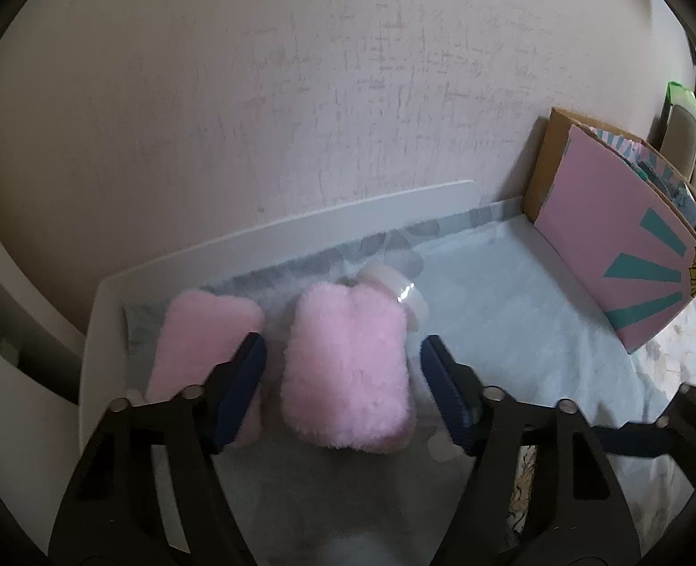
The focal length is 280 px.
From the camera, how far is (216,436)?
0.198 ft

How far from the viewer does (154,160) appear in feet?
0.34

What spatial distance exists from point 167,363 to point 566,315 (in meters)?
0.27

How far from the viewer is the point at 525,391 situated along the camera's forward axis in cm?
13.4

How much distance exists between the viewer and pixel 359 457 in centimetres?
12.0

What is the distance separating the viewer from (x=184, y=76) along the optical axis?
8.1 cm

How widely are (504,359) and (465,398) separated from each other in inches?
3.90

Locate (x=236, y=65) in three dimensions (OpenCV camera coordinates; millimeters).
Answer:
(-49, -98, 88)

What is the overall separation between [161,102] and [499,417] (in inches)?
7.02

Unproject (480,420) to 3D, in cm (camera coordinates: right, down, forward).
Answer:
(3.9, 4.0, 6.7)

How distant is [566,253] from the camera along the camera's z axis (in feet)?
0.62

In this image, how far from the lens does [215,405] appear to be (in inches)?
2.69

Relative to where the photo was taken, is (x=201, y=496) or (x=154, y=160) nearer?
(x=201, y=496)

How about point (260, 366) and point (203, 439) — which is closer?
point (203, 439)

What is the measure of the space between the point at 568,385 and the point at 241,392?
0.625 ft

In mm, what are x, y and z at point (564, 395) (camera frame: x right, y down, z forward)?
(140, 71, 127)

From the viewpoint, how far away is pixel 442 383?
0.09 meters

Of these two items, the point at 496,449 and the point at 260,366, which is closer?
the point at 496,449

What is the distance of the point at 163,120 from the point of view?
93 mm

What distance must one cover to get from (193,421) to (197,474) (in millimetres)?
19
